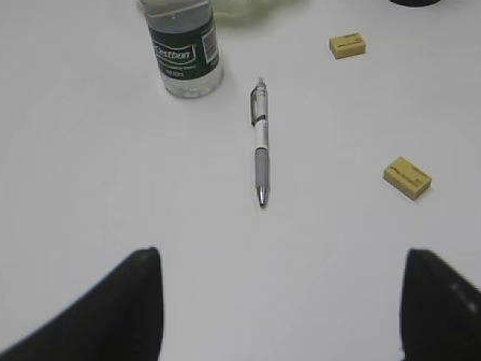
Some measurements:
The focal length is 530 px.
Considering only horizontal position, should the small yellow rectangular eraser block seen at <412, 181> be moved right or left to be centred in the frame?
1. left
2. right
1.
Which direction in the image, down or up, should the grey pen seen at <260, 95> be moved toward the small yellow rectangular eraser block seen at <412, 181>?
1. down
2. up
1.
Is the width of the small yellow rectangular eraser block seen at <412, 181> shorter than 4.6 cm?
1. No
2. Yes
2.
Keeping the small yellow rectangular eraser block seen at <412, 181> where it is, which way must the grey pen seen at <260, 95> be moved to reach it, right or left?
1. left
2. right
2.
